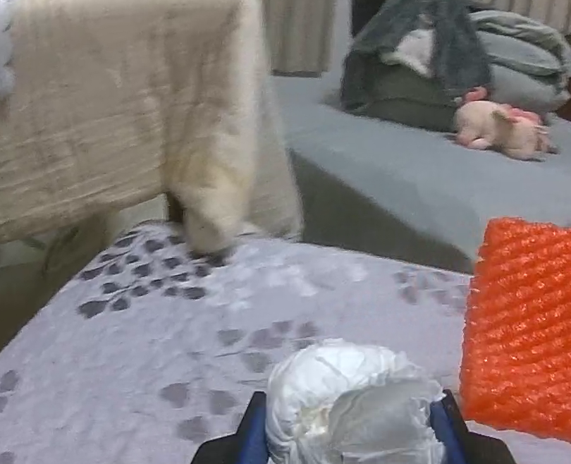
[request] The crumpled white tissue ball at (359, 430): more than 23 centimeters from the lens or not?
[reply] nope
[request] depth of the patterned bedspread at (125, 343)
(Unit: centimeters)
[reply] 33.8 centimeters
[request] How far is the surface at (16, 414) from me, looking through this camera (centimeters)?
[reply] 25.9 centimeters
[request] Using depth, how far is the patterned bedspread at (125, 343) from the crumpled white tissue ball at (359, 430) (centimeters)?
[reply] 29.1 centimeters
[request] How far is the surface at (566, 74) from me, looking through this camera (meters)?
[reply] 1.199 meters
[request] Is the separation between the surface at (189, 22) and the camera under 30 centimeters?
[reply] nope
